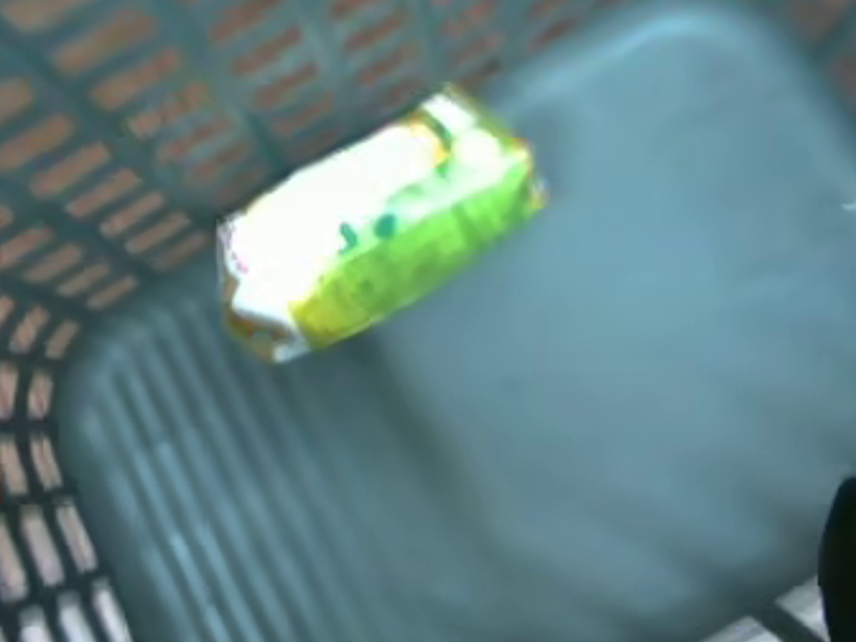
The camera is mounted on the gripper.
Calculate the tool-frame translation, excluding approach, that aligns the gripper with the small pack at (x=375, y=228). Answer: Right: 0.2 cm; down: 6.2 cm
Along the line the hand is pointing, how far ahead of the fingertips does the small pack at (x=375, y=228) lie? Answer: 20.6 cm
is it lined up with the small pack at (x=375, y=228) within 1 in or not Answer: No
